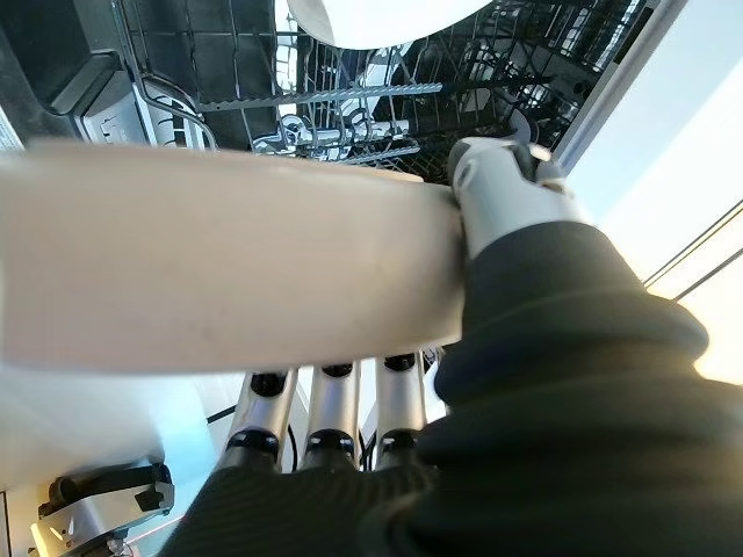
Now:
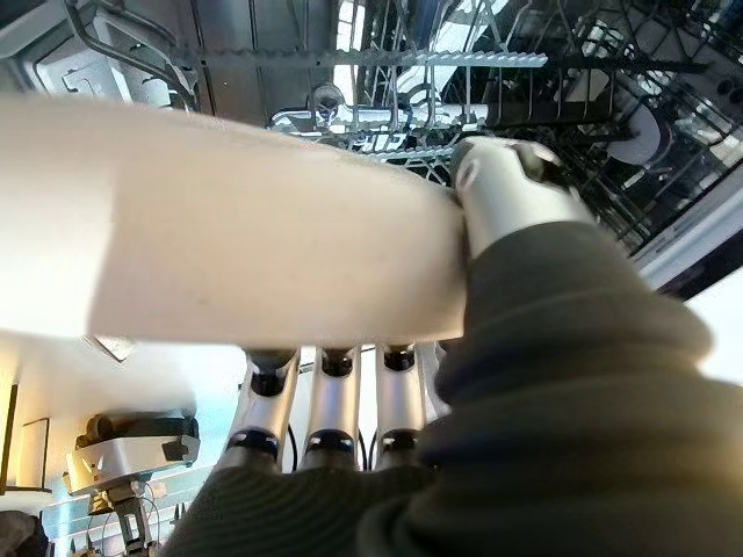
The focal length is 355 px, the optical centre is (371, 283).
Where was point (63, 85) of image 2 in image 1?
[101, 132]
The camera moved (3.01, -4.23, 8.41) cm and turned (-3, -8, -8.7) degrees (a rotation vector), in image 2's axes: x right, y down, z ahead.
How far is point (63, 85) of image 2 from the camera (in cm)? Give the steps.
Same point in image 1: (101, 132)
Lens distortion: small
Without the rotation = (101, 132) rotated by (3, 8, 8.7) degrees = (191, 90)
Parallax in x = 191 - 63 = 128 px
Pixels from centre = 191 - 371 = -180 px
Depth = (focal length × move right - pixels from centre × move ahead) / parallax = (355 × 3.01 - (-180) × 8.41) / 128 = (1068.55 - (-1513.8)) / 128 = 2582.35 / 128 = 20.2 cm
